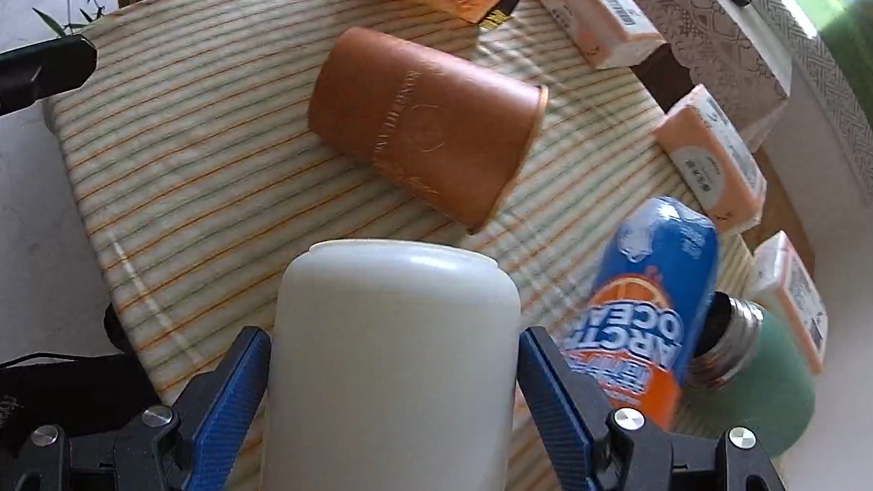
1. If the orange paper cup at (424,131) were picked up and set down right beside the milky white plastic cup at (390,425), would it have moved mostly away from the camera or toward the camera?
toward the camera
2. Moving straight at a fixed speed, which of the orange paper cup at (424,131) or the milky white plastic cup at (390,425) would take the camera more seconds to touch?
the orange paper cup
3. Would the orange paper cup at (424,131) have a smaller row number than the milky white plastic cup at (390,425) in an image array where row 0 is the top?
yes
